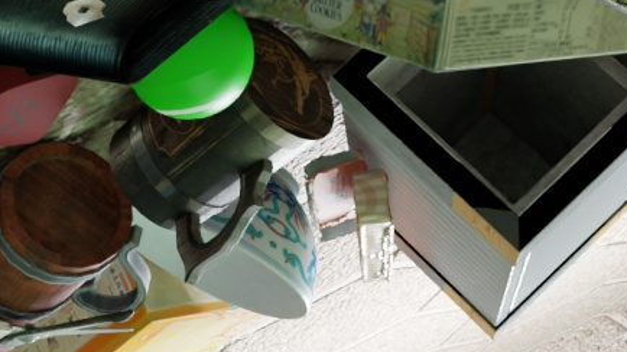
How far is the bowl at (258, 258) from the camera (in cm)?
87.0
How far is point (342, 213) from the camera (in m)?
0.830
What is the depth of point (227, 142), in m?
0.701
